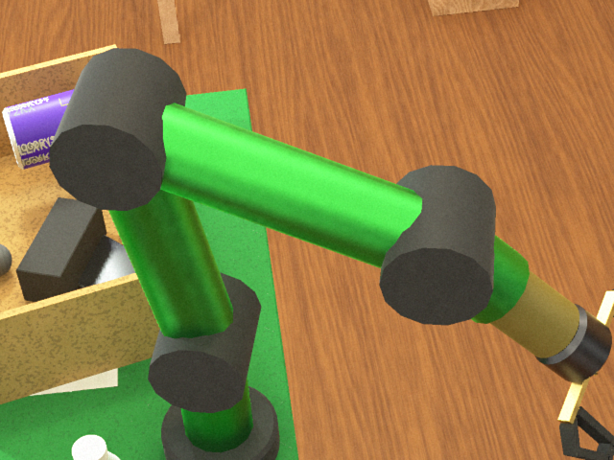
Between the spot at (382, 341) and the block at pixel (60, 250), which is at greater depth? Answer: spot at (382, 341)
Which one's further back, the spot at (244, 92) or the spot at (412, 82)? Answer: spot at (412, 82)
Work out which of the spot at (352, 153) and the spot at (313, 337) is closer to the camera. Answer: spot at (313, 337)
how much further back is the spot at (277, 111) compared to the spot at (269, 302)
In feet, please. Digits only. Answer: 5.6
